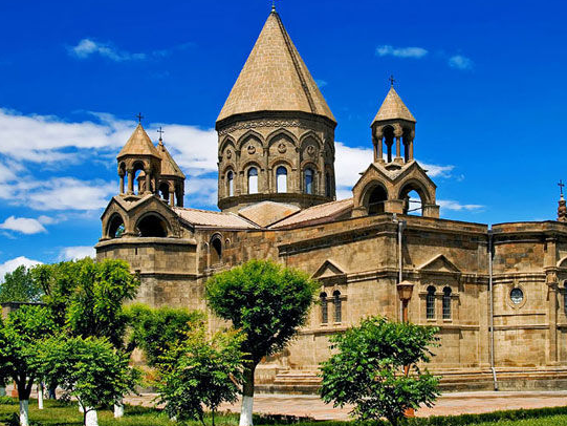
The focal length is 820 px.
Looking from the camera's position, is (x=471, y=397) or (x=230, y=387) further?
(x=471, y=397)

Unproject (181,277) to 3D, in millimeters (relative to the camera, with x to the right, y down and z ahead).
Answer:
(-5877, 3727, 47791)

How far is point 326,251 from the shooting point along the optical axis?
38911 millimetres

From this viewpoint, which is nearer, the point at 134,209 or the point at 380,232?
the point at 380,232

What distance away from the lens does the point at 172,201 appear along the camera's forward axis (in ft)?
194

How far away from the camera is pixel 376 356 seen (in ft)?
60.8

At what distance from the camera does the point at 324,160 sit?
5174cm

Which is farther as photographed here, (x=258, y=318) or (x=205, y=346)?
(x=258, y=318)

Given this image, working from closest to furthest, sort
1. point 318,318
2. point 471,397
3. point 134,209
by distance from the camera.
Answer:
point 471,397 < point 318,318 < point 134,209

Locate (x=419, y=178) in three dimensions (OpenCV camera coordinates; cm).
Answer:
(690, -172, 4148)

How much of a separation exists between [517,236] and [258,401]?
14.1 meters

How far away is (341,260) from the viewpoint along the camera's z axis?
37.9 metres

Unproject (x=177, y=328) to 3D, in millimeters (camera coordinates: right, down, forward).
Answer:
(-4452, 4873, 34788)

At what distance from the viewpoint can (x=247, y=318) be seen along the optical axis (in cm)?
2771

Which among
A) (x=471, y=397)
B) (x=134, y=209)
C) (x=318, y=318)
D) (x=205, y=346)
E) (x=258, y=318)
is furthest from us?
(x=134, y=209)

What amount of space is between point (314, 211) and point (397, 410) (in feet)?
98.1

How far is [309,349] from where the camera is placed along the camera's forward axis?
38.8 metres

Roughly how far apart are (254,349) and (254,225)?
2170cm

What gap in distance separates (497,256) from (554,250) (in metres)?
2.62

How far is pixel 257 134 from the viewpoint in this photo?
2009 inches

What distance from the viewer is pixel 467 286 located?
3782 cm

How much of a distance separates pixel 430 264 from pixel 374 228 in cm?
308

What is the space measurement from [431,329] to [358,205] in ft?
76.8
